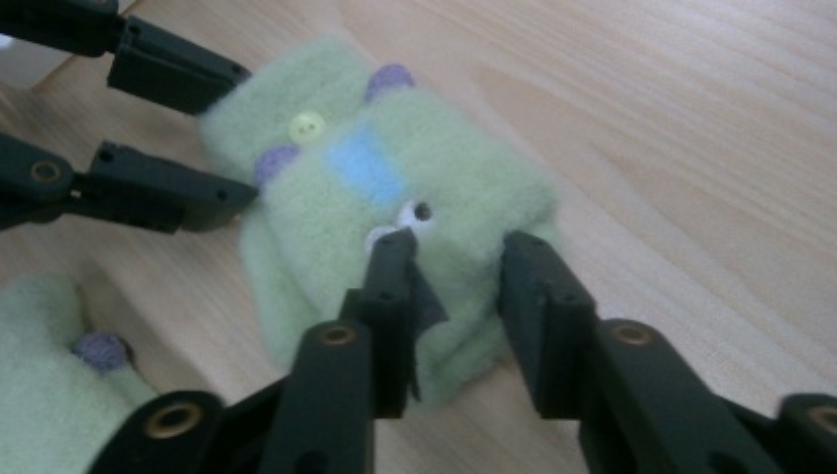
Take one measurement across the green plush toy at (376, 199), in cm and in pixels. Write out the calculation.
Real span ≈ 7.9 cm
Endpoints: (268, 345), (447, 106)
Span in pixels = √((447 − 268)² + (345 − 106)²) = 299 px
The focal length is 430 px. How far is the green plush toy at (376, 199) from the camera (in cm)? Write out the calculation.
Depth = focal length × real span / span in pixels = 430 × 7.9 / 299 = 11.4 cm
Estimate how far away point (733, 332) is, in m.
0.11
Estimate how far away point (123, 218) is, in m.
0.11
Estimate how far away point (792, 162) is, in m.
0.12
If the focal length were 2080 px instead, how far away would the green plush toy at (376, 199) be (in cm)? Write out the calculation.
Depth = focal length × real span / span in pixels = 2080 × 7.9 / 299 = 55.0 cm
